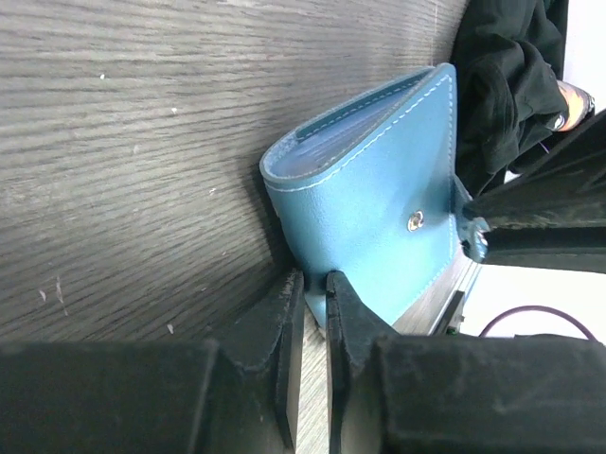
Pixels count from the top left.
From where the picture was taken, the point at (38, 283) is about 0.076 m away.
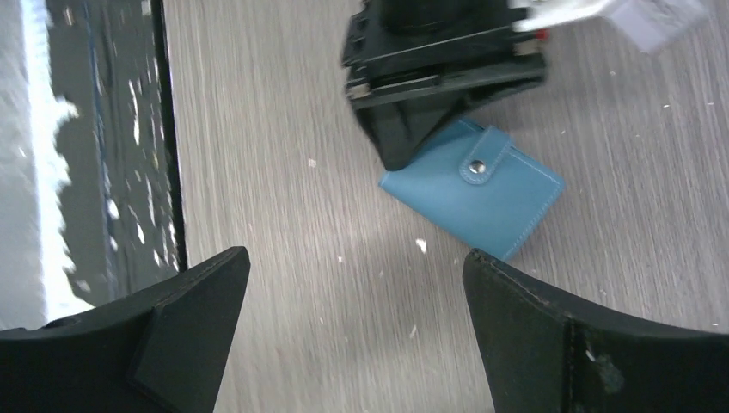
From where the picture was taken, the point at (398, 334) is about 0.278 m away.
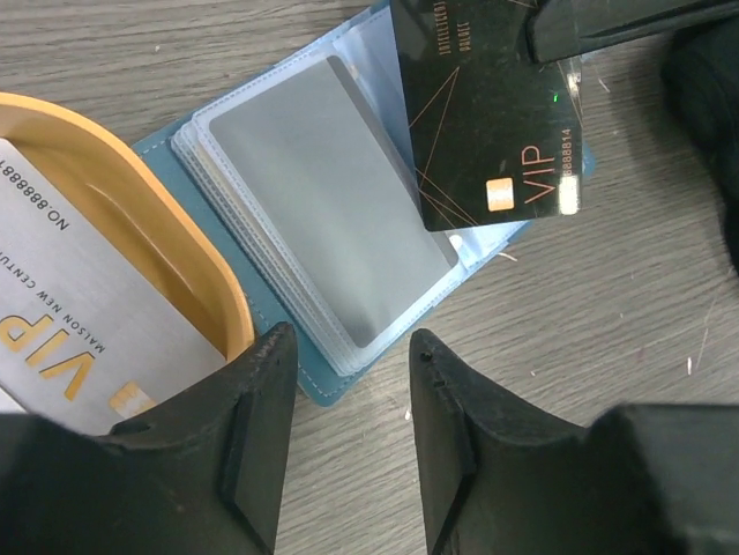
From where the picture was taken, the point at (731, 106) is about 0.192 m away.
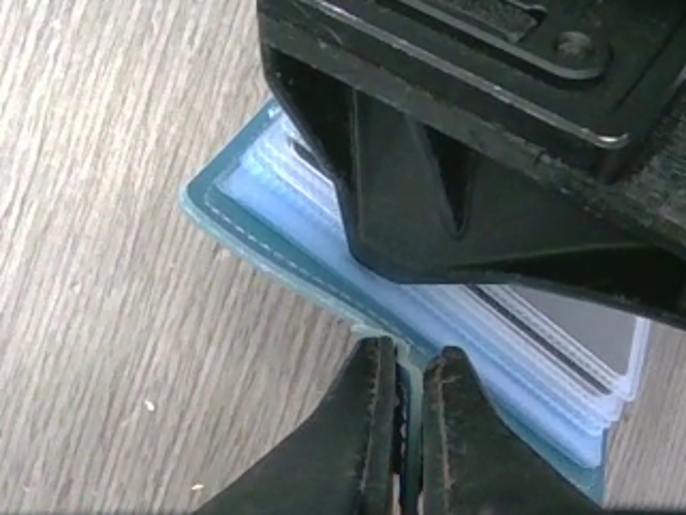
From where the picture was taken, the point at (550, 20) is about 0.104 m away.
